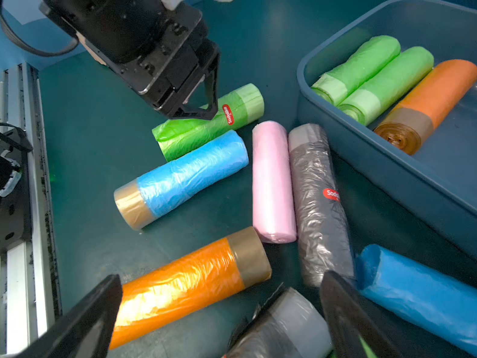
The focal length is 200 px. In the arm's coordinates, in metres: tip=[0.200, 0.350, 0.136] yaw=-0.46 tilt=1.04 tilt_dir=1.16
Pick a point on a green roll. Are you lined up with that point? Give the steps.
Green roll: pixel (181, 135)
Where the gripper would land, going straight down: (229, 305)
Error right in the image ≈ -0.052 m
Error up in the image ≈ 0.168 m
Image right, in the arm's axes = (cos(yaw), sin(yaw)) = (cos(-0.46), sin(-0.46)) = (0.896, -0.444)
Image up, in the arm's axes = (-sin(yaw), cos(yaw)) = (0.444, 0.896)
Move = error right · image right + error up · image up = -0.052 · (0.896, -0.444) + 0.168 · (0.444, 0.896) = (0.028, 0.174) m
Target = tip + move = (0.200, 0.350) + (0.028, 0.174) = (0.228, 0.524) m
Length of the move = √(0.028² + 0.174²) = 0.176 m
Lined up (within 0.02 m)? 0.176 ≥ 0.02, so no
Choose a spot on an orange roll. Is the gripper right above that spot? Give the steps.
Orange roll: pixel (225, 267)
Where the gripper would land, going straight down: (229, 305)
Error right in the image ≈ -0.001 m
Error up in the image ≈ 0.025 m
Image right, in the arm's axes = (cos(yaw), sin(yaw)) = (cos(-0.46), sin(-0.46)) = (0.896, -0.444)
Image up, in the arm's axes = (-sin(yaw), cos(yaw)) = (0.444, 0.896)
Move = error right · image right + error up · image up = -0.001 · (0.896, -0.444) + 0.025 · (0.444, 0.896) = (0.010, 0.023) m
Target = tip + move = (0.200, 0.350) + (0.010, 0.023) = (0.210, 0.373) m
Length of the move = √(0.010² + 0.023²) = 0.025 m
Lined up (within 0.02 m)? 0.025 ≥ 0.02, so no
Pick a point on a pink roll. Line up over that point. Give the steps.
Pink roll: pixel (274, 215)
Where the gripper would land, going straight down: (229, 305)
Error right in the image ≈ 0.047 m
Error up in the image ≈ 0.069 m
Image right, in the arm's axes = (cos(yaw), sin(yaw)) = (cos(-0.46), sin(-0.46)) = (0.896, -0.444)
Image up, in the arm's axes = (-sin(yaw), cos(yaw)) = (0.444, 0.896)
Move = error right · image right + error up · image up = 0.047 · (0.896, -0.444) + 0.069 · (0.444, 0.896) = (0.073, 0.041) m
Target = tip + move = (0.200, 0.350) + (0.073, 0.041) = (0.273, 0.391) m
Length of the move = √(0.073² + 0.041²) = 0.084 m
Already lined up (within 0.02 m)? 0.084 ≥ 0.02, so no
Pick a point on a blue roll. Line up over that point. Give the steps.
Blue roll: pixel (389, 275)
Where the gripper would land, going straight down: (229, 305)
Error right in the image ≈ 0.126 m
Error up in the image ≈ 0.017 m
Image right, in the arm's axes = (cos(yaw), sin(yaw)) = (cos(-0.46), sin(-0.46)) = (0.896, -0.444)
Image up, in the arm's axes = (-sin(yaw), cos(yaw)) = (0.444, 0.896)
Move = error right · image right + error up · image up = 0.126 · (0.896, -0.444) + 0.017 · (0.444, 0.896) = (0.120, -0.041) m
Target = tip + move = (0.200, 0.350) + (0.120, -0.041) = (0.320, 0.309) m
Length of the move = √(0.120² + (-0.041)²) = 0.127 m
Already lined up (within 0.02 m)? 0.127 ≥ 0.02, so no
